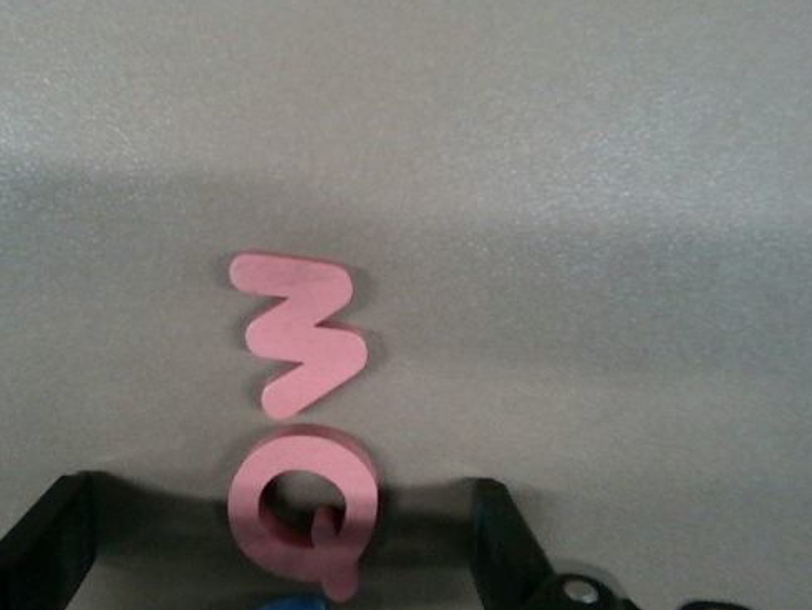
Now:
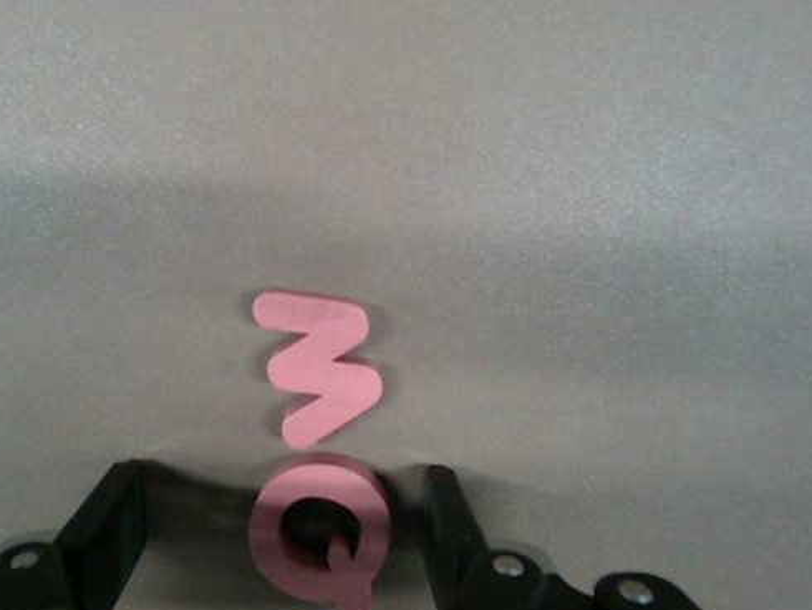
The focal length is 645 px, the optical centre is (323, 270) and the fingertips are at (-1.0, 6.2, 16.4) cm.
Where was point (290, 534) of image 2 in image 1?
[272, 509]
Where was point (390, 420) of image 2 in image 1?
[377, 389]
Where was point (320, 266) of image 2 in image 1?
[301, 227]
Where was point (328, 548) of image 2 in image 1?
[312, 523]
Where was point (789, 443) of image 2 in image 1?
[805, 440]
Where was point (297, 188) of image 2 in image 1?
[284, 170]
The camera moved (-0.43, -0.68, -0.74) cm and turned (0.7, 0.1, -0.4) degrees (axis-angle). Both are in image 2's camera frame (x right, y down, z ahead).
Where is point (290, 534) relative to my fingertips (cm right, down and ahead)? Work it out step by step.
Same point in image 1: (272, 509)
Lens distortion: small
With the camera's turn undone = (272, 509) rotated by (-0.7, -0.1, 0.4) degrees = (269, 518)
Shift in x = 269 - 290 = -21 px
Pixels from centre = 269 - 323 = -54 px
Depth = (focal length · move right - pixels from centre · move ahead) / shift = (645 · (-0.43) - (-54) · (-0.74)) / (-21) = (-277.35 - 39.96) / (-21) = -317.31 / (-21) = 15.1 cm
Right of the camera = (x - centre x) · depth / focal length = (290 - 323) · 15.1 / 645 = -0.8 cm
Down from the camera = (y - centre y) · depth / focal length = (534 - 270) · 15.1 / 645 = 6.2 cm
From the fingertips = (right, down, depth) - fingertips = (-0.8, 6.2, 15.1) - (-1.0, 6.2, 16.4) = (0.2, 0.0, -1.3) cm
Between the fingers? yes
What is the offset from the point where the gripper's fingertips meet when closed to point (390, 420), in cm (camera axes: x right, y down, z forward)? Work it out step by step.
Same point in image 1: (377, 389)
Lens distortion: small
With the camera's turn undone = (377, 389) rotated by (-0.7, -0.1, 0.4) degrees = (375, 398)
Shift in y = 398 - 420 = -22 px
Pixels from centre = 398 - 270 = 128 px
Depth = (focal length · move down - pixels from centre · move ahead) / shift = (645 · (-0.68) - 128 · (-0.74)) / (-22) = (-438.6 - (-94.72)) / (-22) = -343.88 / (-22) = 15.6 cm
Right of the camera = (x - centre x) · depth / focal length = (390 - 323) · 15.6 / 645 = 1.6 cm
Down from the camera = (y - centre y) · depth / focal length = (420 - 270) · 15.6 / 645 = 3.6 cm
From the fingertips = (right, down, depth) - fingertips = (1.6, 3.6, 15.6) - (-1.0, 6.2, 16.4) = (2.6, -2.6, -0.8) cm
Between the fingers? no
